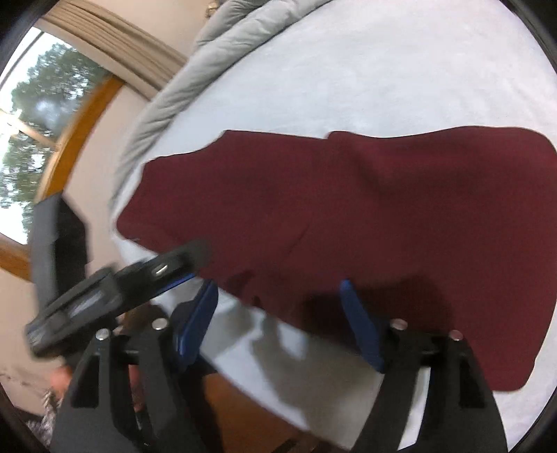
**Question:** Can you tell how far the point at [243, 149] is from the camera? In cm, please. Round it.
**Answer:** 26 cm

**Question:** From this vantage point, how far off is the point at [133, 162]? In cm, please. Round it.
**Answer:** 58 cm

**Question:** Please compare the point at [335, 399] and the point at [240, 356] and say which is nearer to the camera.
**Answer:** the point at [335, 399]

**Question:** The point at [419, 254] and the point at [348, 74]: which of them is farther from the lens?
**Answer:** the point at [348, 74]

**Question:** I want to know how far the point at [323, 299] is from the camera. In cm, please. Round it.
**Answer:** 16 cm

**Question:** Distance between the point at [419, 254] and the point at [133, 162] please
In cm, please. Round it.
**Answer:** 79 cm

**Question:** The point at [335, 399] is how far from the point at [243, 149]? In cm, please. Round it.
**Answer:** 29 cm

